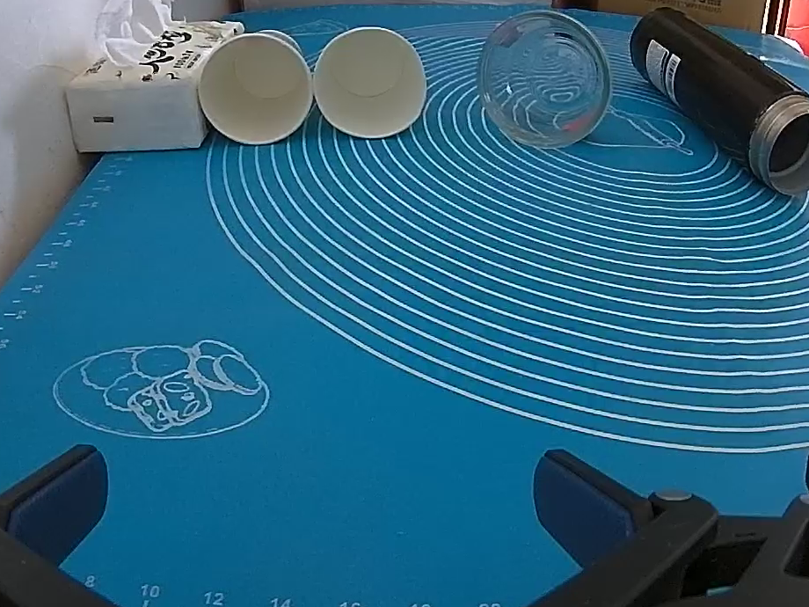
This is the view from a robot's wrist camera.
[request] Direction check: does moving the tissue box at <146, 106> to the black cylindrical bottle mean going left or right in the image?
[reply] Right
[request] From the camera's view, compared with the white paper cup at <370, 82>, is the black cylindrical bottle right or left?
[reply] Right
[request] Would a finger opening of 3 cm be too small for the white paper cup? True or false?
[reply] True
